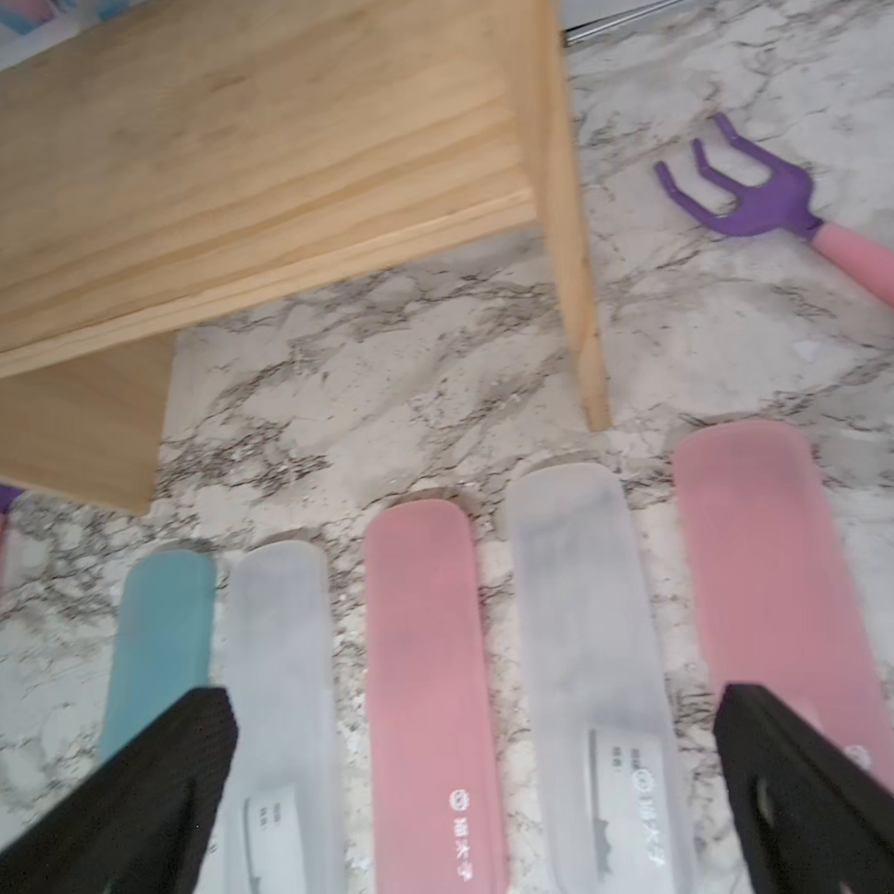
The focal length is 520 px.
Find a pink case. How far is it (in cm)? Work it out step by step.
Position in the image: (436, 791)
Edges: (365, 701), (488, 695)
Span in pixels = sqrt((488 - 365)^2 + (701 - 695)^2) = 123 px
Actual span ≈ 7.9 cm
Depth = focal length * actual span / span in pixels = 520 * 7.9 / 123 = 33.4 cm
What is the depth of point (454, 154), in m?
0.18
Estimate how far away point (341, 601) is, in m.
0.37
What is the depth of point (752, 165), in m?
0.38
